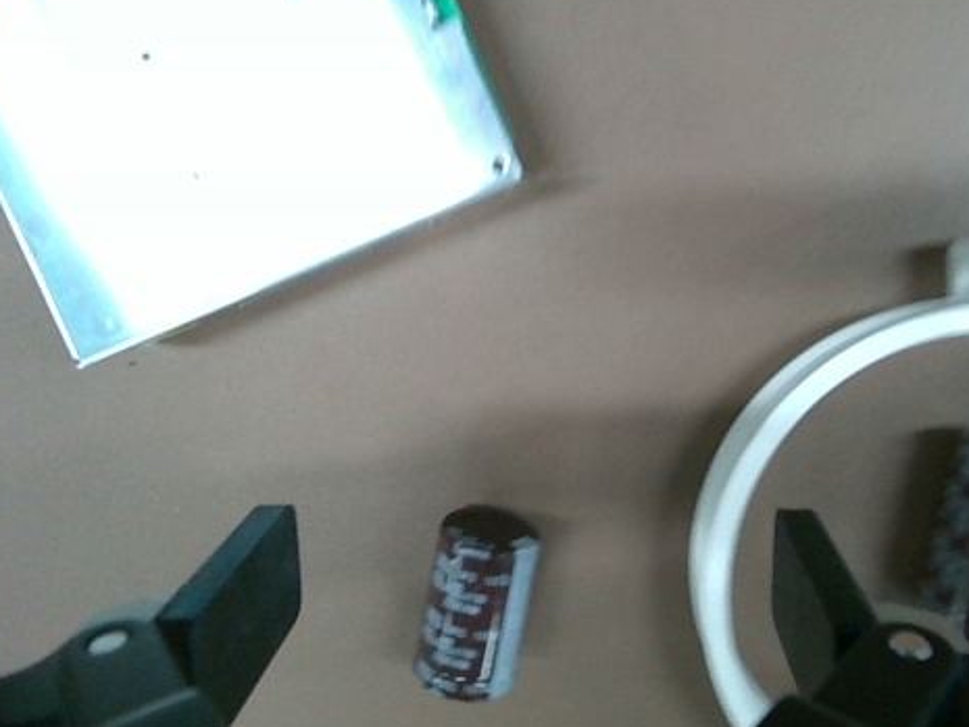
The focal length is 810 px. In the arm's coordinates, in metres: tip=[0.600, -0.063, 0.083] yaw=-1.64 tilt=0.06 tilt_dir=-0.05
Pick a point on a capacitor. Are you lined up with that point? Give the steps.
Capacitor: at (476, 605)
Where the gripper would land: (554, 438)
Offset right in the picture ≈ -0.022 m
Offset up in the picture ≈ -0.041 m
Picture right, in the arm's axes = (cos(yaw), sin(yaw)) = (cos(-1.64), sin(-1.64)) = (-0.069, -0.998)
Picture up, in the arm's axes = (-sin(yaw), cos(yaw)) = (0.998, -0.069)
Move = offset right × picture right + offset up × picture up = -0.022 × (-0.069, -0.998) + (-0.041) × (0.998, -0.069) = (-0.039, 0.025) m
Goal = tip + move = (0.600, -0.063) + (-0.039, 0.025) = (0.561, -0.038) m
Length of the move = √((-0.039)² + 0.025²) = 0.046 m
Lined up (within 0.02 m)? 0.046 ≥ 0.02, so no
